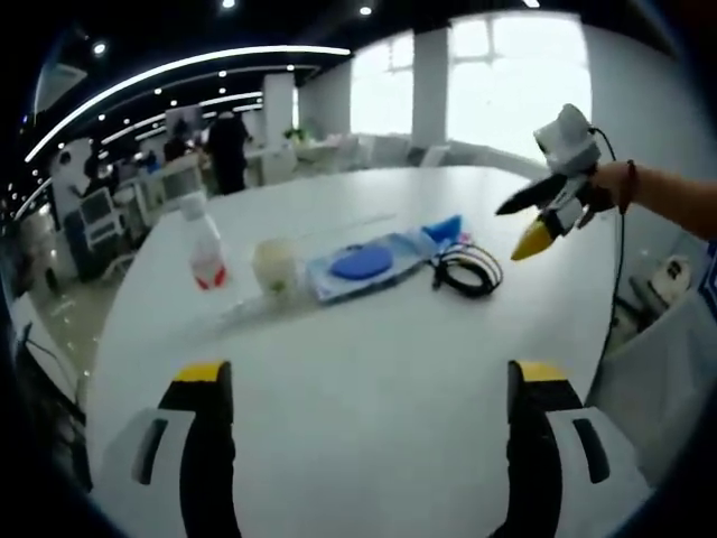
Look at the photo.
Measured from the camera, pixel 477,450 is 149 mm away.
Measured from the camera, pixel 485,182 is 1137 mm away.
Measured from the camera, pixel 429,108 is 2558 mm away.
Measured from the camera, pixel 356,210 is 658 mm away.
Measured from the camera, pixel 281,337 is 271 mm away.
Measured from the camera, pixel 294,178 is 2957 mm away.
